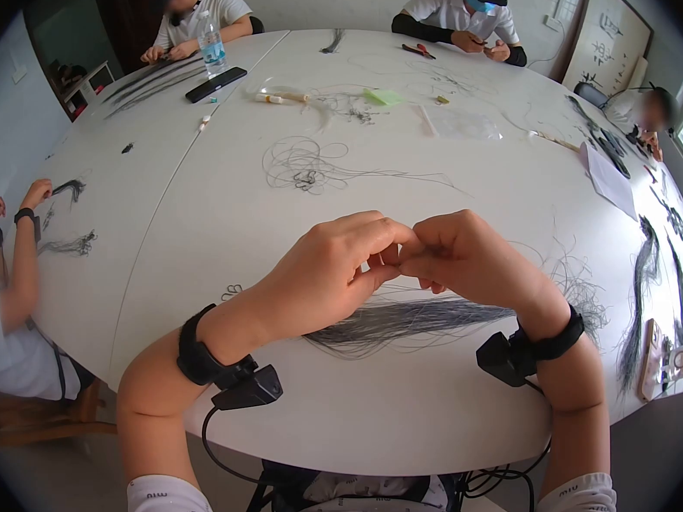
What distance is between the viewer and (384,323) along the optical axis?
0.28m

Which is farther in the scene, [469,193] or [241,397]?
[469,193]

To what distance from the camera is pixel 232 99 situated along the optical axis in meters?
0.48

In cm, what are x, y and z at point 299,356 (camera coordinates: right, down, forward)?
(-4.5, 10.8, 26.8)

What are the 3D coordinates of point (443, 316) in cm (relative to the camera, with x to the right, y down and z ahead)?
(11.6, 6.9, 28.1)

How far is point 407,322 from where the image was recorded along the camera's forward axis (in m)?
0.28

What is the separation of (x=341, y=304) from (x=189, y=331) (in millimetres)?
126

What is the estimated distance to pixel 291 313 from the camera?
0.17m

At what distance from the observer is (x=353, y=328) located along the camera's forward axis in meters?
0.28

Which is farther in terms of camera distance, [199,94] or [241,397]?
[199,94]

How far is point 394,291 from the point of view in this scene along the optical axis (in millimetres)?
297

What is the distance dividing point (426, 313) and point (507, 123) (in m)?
0.48

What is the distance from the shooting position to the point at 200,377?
0.17 metres

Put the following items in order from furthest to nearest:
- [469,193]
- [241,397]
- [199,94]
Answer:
[199,94], [469,193], [241,397]

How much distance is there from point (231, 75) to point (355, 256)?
694 millimetres

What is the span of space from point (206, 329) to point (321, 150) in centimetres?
31.3

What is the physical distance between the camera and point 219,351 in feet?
0.57

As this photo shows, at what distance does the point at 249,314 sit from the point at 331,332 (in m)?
0.12

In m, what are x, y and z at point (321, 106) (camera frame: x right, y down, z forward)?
(-0.037, -0.282, 0.442)

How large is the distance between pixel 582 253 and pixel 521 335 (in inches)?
11.16

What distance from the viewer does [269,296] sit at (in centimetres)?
17.0

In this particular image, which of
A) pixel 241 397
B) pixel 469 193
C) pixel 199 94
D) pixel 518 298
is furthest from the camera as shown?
pixel 199 94
